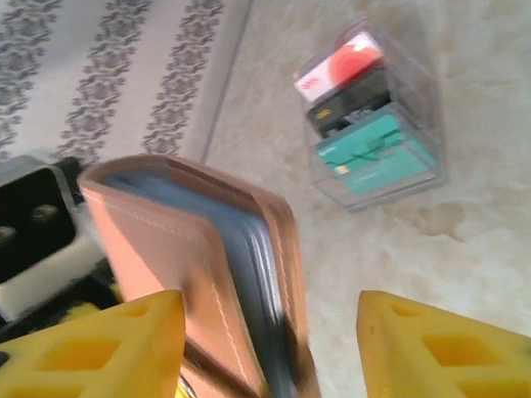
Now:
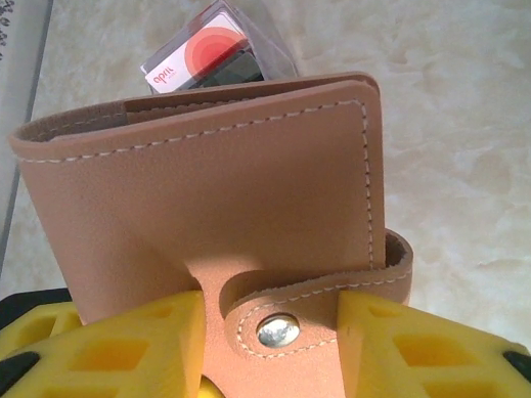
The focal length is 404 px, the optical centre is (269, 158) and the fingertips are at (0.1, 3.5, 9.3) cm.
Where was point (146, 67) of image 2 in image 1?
[298, 74]
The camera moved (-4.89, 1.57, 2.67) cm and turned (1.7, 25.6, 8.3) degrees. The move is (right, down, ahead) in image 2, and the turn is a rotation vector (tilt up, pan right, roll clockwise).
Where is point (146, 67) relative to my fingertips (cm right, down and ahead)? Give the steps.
Same point in image 1: (298, 74)
Lens distortion: small
With the camera's turn undone = (298, 74) rotated by (-1.7, -25.6, -8.3) degrees = (98, 91)
Shift in x = 98 − 146 = -48 px
Pixels from centre = 98 − 269 = -171 px
Depth = (focal length × move right − pixels from centre × move ahead) ÷ shift = (404 × (-4.89) − (-171) × 2.67) ÷ (-48) = (-1975.56 − (-456.57)) ÷ (-48) = -1518.99 ÷ (-48) = 31.6 cm
Right of the camera = (x − centre x) × depth ÷ focal length = (146 − 269) × 31.6 ÷ 404 = -9.6 cm
Down from the camera = (y − centre y) × depth ÷ focal length = (67 − 158) × 31.6 ÷ 404 = -7.1 cm
Offset = (right, down, depth) − fingertips = (-9.6, -7.1, 31.6) − (0.1, 3.5, 9.3) = (-9.7, -10.6, 22.3) cm
If I closed now, would that point be between the fingertips? no
